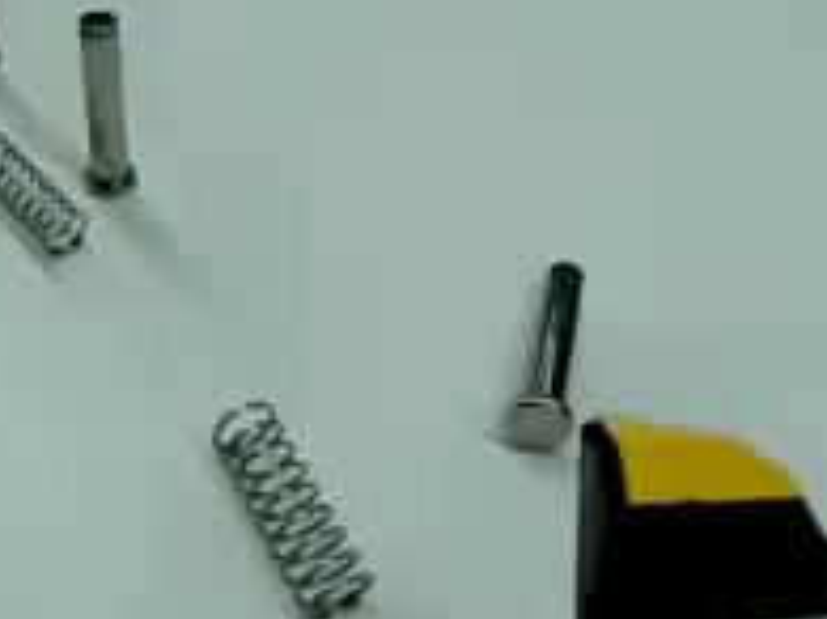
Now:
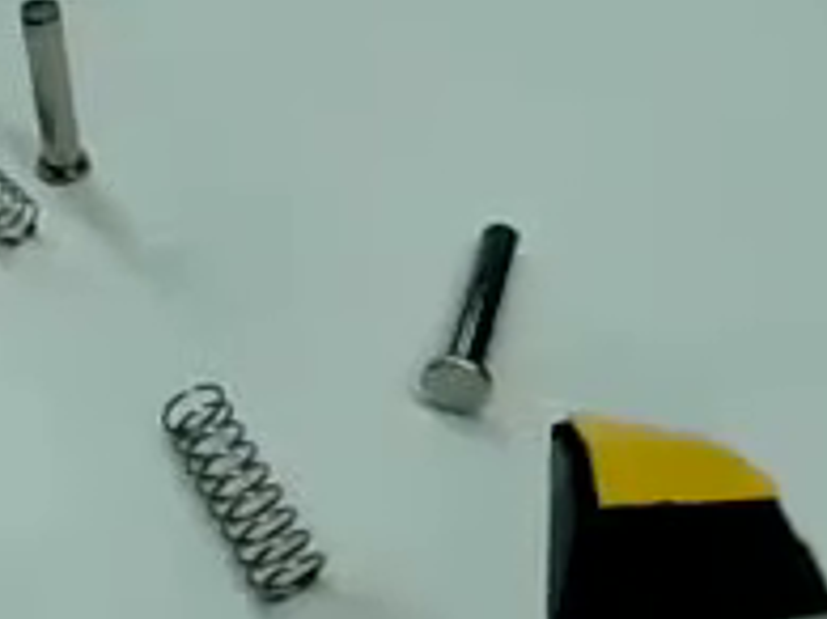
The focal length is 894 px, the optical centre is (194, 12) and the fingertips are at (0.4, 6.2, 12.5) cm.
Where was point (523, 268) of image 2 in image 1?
[585, 304]
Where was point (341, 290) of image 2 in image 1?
[391, 314]
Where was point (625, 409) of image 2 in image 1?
[654, 412]
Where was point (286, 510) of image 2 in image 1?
[334, 531]
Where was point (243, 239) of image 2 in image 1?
[292, 259]
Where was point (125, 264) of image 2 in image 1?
[166, 279]
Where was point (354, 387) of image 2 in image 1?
[415, 413]
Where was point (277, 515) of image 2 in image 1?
[326, 535]
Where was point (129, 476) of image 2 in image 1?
[173, 492]
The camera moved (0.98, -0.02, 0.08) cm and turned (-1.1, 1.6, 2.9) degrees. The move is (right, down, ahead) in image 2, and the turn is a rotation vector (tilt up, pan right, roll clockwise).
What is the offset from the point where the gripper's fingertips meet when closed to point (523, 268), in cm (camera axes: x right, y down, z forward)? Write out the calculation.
Same point in image 1: (585, 304)
Lens distortion: too large to triangulate
Depth by eye ≈ 22.5 cm
Right of the camera ≈ 8.9 cm
Down from the camera ≈ 7.0 cm
Offset = (right, down, depth) - fingertips = (8.9, 7.0, 22.5) - (0.4, 6.2, 12.5) = (8.5, 0.8, 10.0) cm
Between the fingers? no
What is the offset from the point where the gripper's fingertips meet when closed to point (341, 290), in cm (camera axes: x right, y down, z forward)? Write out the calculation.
Same point in image 1: (391, 314)
Lens distortion: too large to triangulate
Depth by eye ≈ 22.3 cm
Right of the camera ≈ 3.8 cm
Down from the camera ≈ 7.3 cm
Offset = (right, down, depth) - fingertips = (3.8, 7.3, 22.3) - (0.4, 6.2, 12.5) = (3.4, 1.1, 9.8) cm
Between the fingers? no
